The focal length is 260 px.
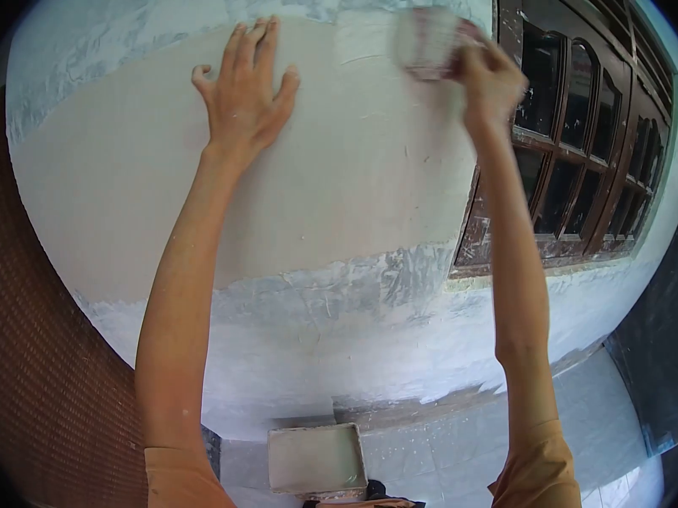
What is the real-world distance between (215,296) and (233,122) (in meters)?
0.323

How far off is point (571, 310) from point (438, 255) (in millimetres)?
731

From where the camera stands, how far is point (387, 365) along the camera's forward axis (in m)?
0.652

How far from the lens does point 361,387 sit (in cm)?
73.7

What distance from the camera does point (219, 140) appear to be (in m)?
0.212

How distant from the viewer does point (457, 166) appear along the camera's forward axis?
1.076 feet

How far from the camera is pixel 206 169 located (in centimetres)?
20.7

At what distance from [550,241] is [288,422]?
1156mm

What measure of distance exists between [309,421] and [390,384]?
18.54 inches

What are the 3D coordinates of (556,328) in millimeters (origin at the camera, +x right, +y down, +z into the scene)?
(849, 286, 720)

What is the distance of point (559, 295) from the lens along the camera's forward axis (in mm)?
576

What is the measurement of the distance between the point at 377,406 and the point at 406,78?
40.66 inches

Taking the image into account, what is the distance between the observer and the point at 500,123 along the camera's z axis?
19.1 cm

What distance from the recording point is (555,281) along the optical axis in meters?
0.512

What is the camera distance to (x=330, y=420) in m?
0.923

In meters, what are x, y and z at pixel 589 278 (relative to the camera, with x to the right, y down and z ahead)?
(0.814, 0.072, 0.544)

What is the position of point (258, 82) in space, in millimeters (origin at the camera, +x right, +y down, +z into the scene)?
(-80, -169, 205)
